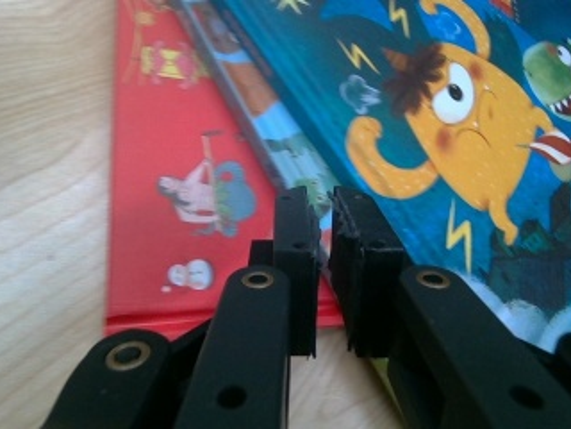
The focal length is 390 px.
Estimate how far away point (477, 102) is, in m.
0.173
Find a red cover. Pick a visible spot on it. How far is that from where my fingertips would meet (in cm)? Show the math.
Where the fingertips would meet: pixel (316, 221), depth ~ 11.2 cm
Red cover: pixel (191, 185), depth ~ 13.3 cm
Ahead = object depth - fingertip depth = 13.3 - 11.2 = 2.1 cm
Right of the fingertips ~ -4.1 cm
Down from the fingertips ~ -1.2 cm
Straight-line distance = sqrt(ahead**2 + right**2 + down**2) = sqrt(2.1**2 + (-4.1)**2 + (-1.2)**2) = 4.8 cm
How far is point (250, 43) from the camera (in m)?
0.142
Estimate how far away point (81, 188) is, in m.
0.131
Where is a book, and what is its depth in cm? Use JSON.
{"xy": [471, 111], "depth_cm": 17.0}
